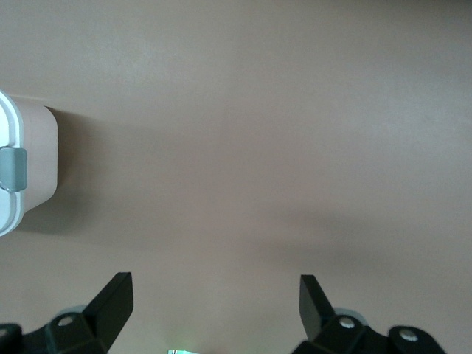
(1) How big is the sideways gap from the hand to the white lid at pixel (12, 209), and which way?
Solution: 327 millimetres left
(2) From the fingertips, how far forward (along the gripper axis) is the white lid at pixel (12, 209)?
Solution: 265 millimetres
